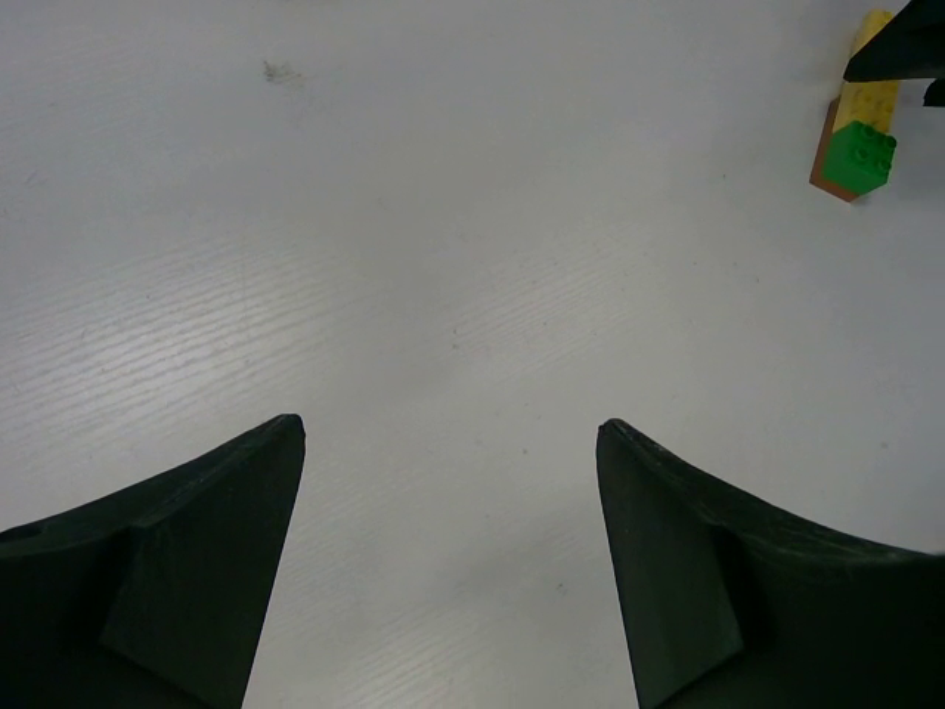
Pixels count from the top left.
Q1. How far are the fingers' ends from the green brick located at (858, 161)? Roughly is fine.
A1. Looks like 34 centimetres.

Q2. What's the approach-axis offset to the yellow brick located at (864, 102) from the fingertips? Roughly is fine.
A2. 28 centimetres from the fingertips.

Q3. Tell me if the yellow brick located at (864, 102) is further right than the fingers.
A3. Yes.

